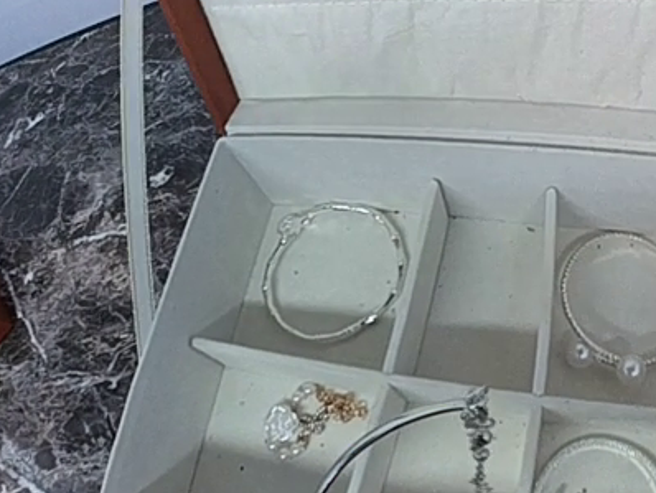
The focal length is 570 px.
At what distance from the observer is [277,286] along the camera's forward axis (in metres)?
0.259

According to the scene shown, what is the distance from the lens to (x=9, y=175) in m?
0.375

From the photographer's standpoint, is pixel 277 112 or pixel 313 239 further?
pixel 313 239

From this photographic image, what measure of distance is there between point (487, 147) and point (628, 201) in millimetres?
63

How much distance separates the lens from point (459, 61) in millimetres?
191

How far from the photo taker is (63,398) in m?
0.277

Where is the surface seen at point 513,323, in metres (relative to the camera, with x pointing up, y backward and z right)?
(-0.031, -0.221, 0.076)

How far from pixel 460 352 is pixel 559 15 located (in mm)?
133

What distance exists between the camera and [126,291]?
29.3cm

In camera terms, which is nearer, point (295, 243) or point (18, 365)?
point (295, 243)

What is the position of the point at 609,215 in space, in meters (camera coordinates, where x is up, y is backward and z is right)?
(0.013, -0.210, 0.114)

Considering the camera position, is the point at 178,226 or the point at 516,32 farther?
the point at 178,226

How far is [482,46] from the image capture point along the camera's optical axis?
0.183 meters

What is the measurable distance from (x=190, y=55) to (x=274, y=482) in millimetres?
176

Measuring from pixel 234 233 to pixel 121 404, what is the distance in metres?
0.108

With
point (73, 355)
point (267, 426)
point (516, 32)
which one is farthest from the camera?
point (73, 355)

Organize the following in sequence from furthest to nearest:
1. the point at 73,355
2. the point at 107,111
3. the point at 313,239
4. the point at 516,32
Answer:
the point at 107,111
the point at 73,355
the point at 313,239
the point at 516,32

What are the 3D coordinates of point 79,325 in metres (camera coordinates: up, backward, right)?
(-0.045, -0.294, -0.139)

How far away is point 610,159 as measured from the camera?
181mm

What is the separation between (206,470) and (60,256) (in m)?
0.171

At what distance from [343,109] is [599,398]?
15.1 centimetres

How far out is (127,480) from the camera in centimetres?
19.0

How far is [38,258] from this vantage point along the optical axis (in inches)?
12.88
